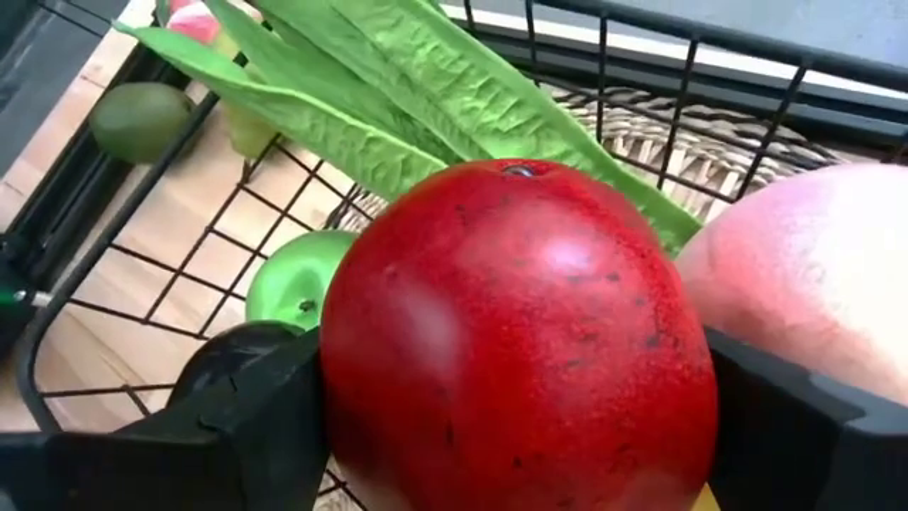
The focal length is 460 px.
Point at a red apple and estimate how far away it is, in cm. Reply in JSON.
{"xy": [518, 364], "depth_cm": 6.7}
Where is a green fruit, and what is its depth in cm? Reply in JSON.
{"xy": [139, 114], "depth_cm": 34.8}
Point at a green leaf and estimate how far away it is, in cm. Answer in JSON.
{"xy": [386, 163], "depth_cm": 17.7}
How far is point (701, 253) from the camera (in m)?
0.12
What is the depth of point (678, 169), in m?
0.24
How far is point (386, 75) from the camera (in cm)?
17.5
